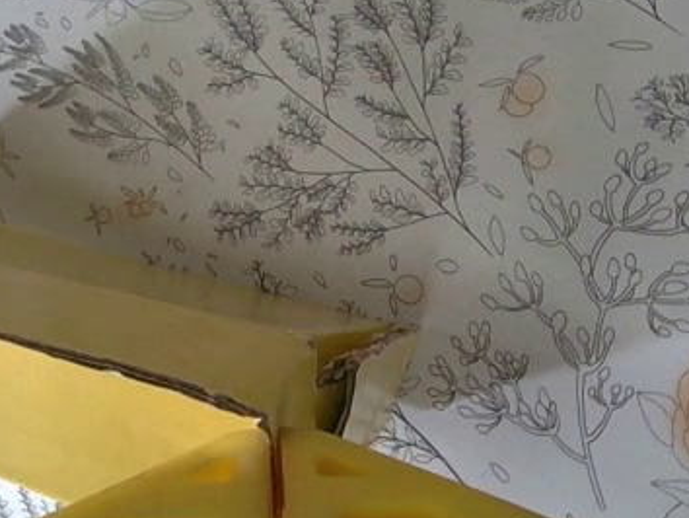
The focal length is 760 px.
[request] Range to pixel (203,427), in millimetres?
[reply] approx. 93 millimetres
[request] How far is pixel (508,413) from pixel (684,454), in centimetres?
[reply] approx. 4.7 centimetres
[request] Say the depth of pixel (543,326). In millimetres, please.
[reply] approx. 230 millimetres
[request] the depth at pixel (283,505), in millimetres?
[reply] approx. 76 millimetres
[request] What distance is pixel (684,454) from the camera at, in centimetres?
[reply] approx. 22.5 centimetres
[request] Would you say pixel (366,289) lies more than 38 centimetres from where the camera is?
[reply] no
